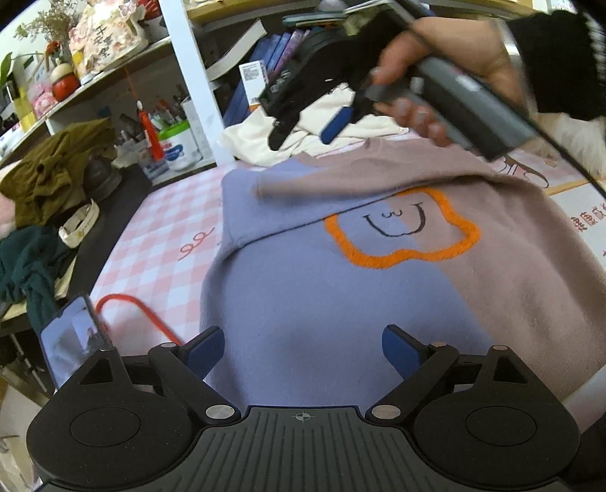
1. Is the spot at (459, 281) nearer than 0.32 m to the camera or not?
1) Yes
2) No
1)
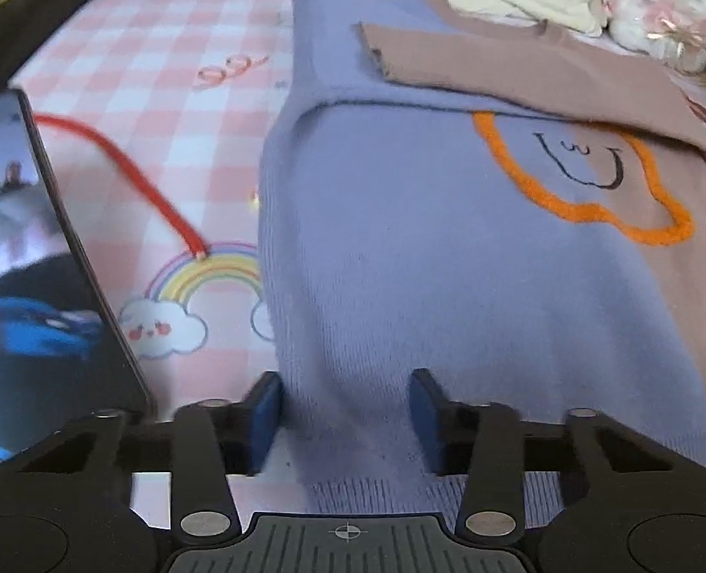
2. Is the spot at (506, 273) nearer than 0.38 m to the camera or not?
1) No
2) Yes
2)
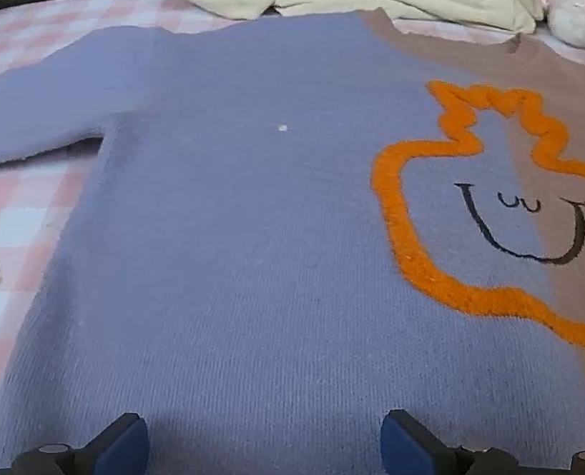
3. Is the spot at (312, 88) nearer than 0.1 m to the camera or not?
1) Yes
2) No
2)
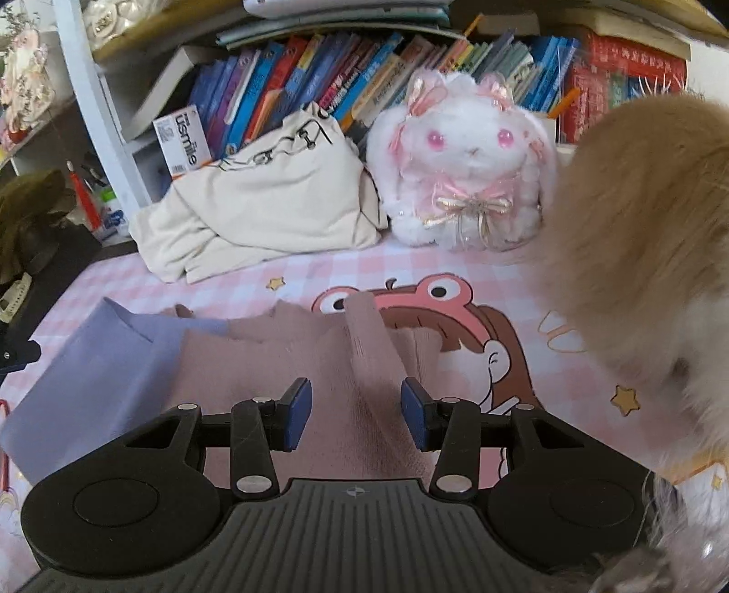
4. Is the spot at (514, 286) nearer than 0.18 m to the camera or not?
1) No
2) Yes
1)
